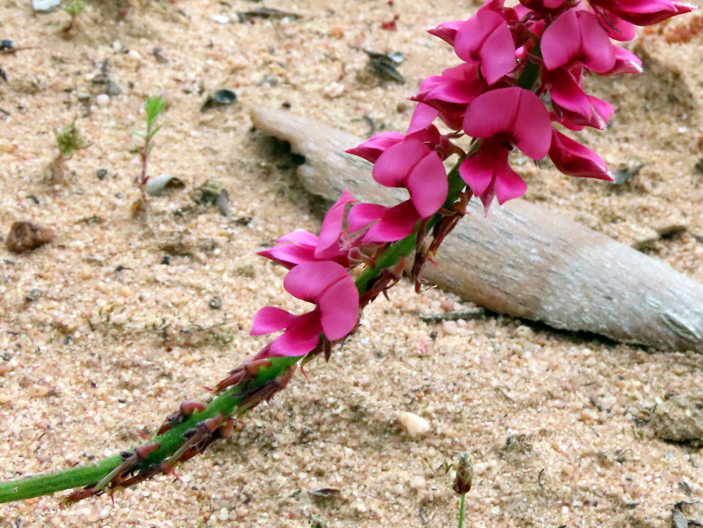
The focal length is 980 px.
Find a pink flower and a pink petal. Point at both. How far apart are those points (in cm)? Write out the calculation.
Pink flower: at (500, 139), depth ~ 11.3 cm
Pink petal: at (511, 119), depth ~ 11.0 cm
Gap in the image plane ~ 0.2 cm
Depth gap = 11.3 - 11.0 = 0.3 cm
Total distance = sqrt(gap in the image plane**2 + depth gap**2) = sqrt(0.2**2 + 0.3**2) = 0.4 cm
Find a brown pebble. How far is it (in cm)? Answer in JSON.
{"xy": [27, 236], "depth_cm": 19.0}
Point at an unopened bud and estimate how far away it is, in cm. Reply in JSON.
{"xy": [464, 474], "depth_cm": 13.8}
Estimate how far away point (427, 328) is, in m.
0.20
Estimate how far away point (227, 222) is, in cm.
21.3
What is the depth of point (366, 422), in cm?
17.0
